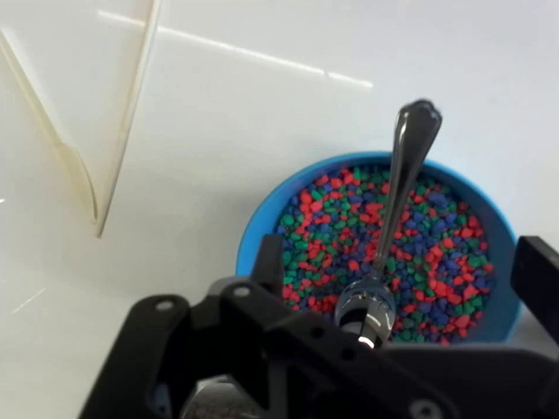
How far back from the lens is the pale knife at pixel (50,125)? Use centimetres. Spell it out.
Thirty-four centimetres.

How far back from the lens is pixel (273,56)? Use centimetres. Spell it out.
Twenty-nine centimetres.

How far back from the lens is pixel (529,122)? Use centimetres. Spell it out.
Twenty-six centimetres.

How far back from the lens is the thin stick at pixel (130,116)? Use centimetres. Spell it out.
Thirty-two centimetres.

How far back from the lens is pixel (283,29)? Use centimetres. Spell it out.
Twenty-eight centimetres.

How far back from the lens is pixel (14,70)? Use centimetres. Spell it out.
Thirty-three centimetres.

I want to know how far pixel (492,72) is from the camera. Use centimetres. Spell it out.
Twenty-six centimetres.

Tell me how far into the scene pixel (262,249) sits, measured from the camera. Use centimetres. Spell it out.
Fourteen centimetres.

